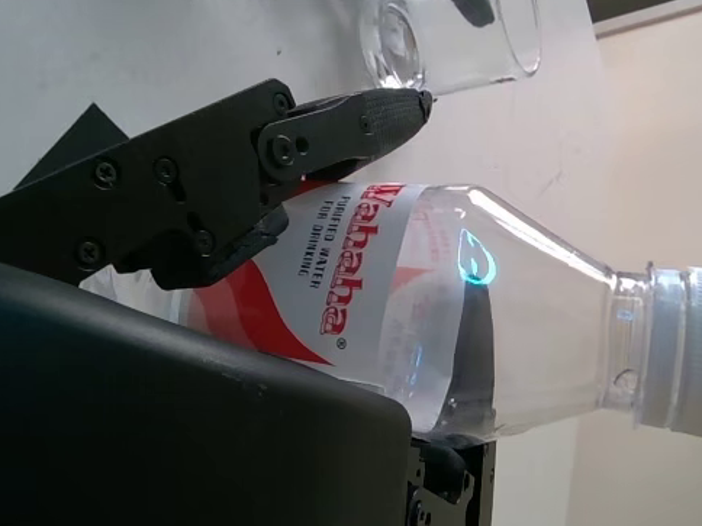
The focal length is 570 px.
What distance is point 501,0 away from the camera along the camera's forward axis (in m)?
0.282

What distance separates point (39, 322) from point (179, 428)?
0.017m

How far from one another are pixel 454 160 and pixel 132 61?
0.799 ft

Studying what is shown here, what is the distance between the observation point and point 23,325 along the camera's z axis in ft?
0.170

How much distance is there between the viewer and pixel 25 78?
171 millimetres

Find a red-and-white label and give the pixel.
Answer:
(334, 280)

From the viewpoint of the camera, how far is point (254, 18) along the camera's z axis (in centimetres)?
25.3

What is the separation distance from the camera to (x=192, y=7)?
0.734 feet

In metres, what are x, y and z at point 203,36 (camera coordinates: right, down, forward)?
(-0.059, -0.090, 0.228)

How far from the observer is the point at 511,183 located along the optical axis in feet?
1.570

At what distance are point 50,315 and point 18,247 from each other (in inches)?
0.88

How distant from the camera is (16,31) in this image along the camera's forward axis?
169 millimetres

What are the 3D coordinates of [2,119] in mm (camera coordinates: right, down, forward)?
(-99, -41, 165)

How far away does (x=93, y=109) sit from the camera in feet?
0.617
